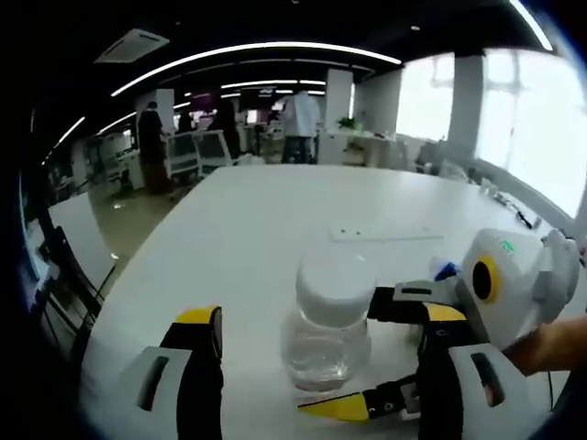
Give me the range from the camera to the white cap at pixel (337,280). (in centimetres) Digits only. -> 7.0
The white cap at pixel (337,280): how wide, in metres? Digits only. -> 0.030
